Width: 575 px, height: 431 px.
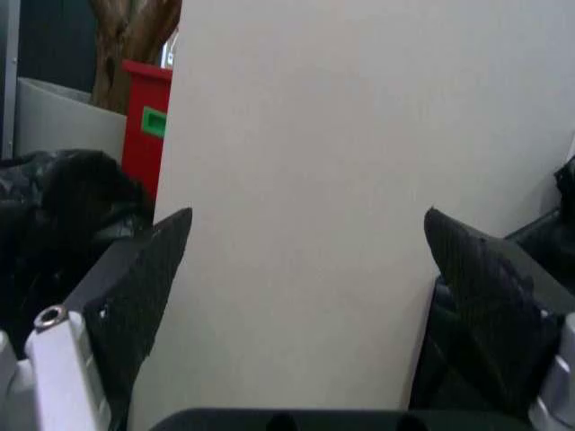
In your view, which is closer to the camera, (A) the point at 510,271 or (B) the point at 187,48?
(A) the point at 510,271

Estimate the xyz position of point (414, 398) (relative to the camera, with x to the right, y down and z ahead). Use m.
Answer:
(0.191, 0.202, 0.432)

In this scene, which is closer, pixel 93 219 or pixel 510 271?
pixel 510 271

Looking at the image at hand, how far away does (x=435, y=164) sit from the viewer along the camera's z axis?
424 millimetres

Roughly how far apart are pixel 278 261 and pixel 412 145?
0.790 ft

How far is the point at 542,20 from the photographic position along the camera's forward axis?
39.2 centimetres

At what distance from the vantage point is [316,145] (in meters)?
0.44

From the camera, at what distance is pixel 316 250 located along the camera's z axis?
455mm

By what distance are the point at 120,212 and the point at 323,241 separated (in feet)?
1.11

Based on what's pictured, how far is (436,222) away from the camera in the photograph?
0.11 meters

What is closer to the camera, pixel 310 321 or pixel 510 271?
pixel 510 271

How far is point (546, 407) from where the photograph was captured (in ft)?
0.23

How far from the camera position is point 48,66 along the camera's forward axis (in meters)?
0.87

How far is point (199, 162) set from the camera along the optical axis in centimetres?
46.3

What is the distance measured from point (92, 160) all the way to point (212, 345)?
0.972ft

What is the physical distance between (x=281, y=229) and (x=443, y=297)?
0.25 meters

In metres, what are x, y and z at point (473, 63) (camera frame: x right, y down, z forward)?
(0.263, -0.164, 0.406)

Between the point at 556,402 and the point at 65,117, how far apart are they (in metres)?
0.86

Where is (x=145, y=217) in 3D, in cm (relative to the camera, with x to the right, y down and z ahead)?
(-25.6, -0.1, 52.3)

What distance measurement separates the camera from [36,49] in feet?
2.73

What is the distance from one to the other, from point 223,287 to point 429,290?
0.33m
